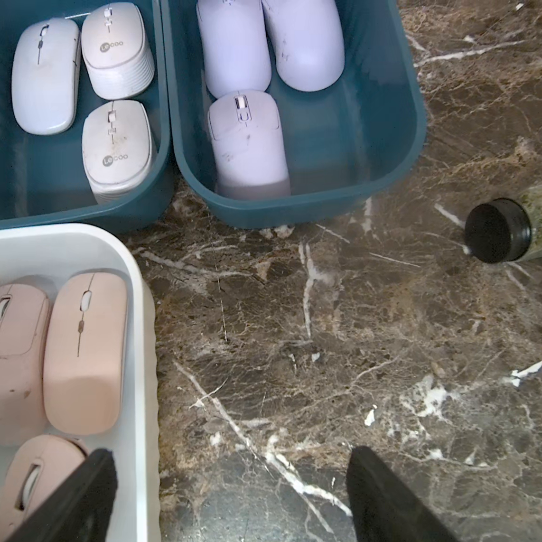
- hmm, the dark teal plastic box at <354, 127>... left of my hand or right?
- Right, no doubt.
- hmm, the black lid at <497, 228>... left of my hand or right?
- Right, no doubt.
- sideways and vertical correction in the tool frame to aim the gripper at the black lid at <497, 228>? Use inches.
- It's 7.2 inches right and 0.8 inches up.
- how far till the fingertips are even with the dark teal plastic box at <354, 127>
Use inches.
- Roughly 9.4 inches.
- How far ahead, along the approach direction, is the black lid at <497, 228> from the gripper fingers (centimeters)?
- Looks like 15.3 centimeters.
